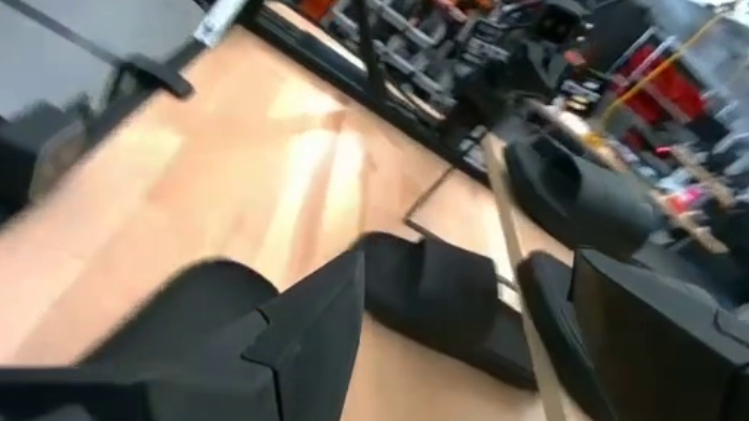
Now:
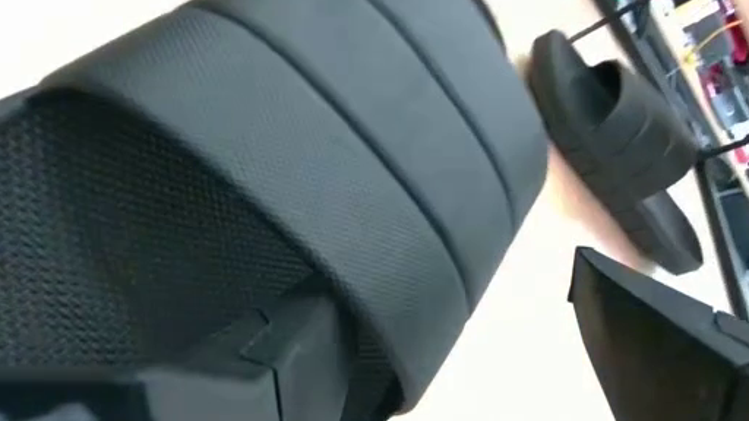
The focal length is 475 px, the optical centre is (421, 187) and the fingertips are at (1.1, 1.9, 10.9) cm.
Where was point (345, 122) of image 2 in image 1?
out of view
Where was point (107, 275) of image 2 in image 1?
out of view
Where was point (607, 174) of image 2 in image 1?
[439, 332]
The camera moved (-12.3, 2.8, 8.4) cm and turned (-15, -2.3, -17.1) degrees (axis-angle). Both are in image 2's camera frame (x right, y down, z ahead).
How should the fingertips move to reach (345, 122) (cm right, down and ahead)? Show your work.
In image 1: out of view, so can't triangulate
Estimated depth ≈ 9.7 cm
Right of the camera = (x − centre x) × depth / focal length = (345 − 421) × 9.7 / 475 = -1.6 cm
Down from the camera = (y − centre y) × depth / focal length = (122 − 187) × 9.7 / 475 = -1.3 cm
From the fingertips = (right, down, depth) − fingertips = (-1.6, -1.3, 9.7) − (1.1, 1.9, 10.9) = (-2.7, -3.2, -1.2) cm
Would the fingertips close on that exact spot? no
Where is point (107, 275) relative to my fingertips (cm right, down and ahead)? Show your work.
In image 1: out of view, so can't triangulate
Estimated depth ≈ 9.8 cm
Right of the camera = (x − centre x) × depth / focal length = (107 − 421) × 9.8 / 475 = -6.5 cm
Down from the camera = (y − centre y) × depth / focal length = (275 − 187) × 9.8 / 475 = 1.8 cm
From the fingertips = (right, down, depth) − fingertips = (-6.5, 1.8, 9.8) − (1.1, 1.9, 10.9) = (-7.6, -0.1, -1.1) cm
Would the fingertips close on that exact spot? no
